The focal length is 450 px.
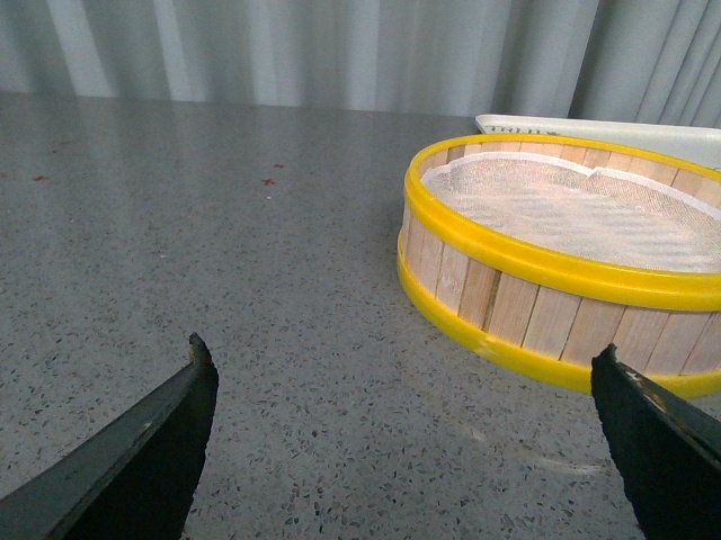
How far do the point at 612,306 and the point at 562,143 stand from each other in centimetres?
21.5

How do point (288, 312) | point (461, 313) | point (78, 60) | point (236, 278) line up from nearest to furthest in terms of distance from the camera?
point (461, 313), point (288, 312), point (236, 278), point (78, 60)

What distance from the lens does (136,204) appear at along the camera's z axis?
0.372 m

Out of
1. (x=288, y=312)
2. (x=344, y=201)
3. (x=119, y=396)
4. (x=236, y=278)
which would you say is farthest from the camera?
(x=344, y=201)

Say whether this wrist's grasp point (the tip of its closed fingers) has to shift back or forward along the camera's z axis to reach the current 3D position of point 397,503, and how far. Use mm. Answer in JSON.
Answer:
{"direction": "forward", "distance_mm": 59}

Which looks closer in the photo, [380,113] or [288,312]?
[288,312]

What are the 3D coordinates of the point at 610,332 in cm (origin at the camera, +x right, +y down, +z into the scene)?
(10.8, 2.4, 19.3)

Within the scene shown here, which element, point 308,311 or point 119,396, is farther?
point 308,311

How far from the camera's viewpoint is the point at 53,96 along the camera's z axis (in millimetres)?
713

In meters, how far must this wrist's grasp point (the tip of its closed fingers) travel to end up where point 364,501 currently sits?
0.085

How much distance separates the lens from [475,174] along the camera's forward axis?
1.158 feet

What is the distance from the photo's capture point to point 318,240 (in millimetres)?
332

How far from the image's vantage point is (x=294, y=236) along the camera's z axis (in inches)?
13.15

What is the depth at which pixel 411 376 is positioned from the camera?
0.712 ft

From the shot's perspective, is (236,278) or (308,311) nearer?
(308,311)

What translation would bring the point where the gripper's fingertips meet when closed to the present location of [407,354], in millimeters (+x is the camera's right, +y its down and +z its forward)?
(15, 19, 128)

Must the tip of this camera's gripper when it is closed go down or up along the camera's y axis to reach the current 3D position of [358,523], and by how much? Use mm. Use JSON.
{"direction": "down", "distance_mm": 64}

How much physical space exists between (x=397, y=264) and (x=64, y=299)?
0.652 ft

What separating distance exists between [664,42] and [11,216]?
811mm

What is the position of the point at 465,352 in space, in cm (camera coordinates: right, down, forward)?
(5.5, 3.9, 23.3)

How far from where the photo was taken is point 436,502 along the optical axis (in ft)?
0.532

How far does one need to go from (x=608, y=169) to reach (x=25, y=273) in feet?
1.378

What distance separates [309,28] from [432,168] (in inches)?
19.01

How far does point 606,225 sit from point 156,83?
69.9cm

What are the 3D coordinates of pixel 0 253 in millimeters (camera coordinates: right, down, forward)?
(-238, -15, 295)

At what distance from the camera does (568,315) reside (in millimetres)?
196

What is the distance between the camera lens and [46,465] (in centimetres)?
16.8
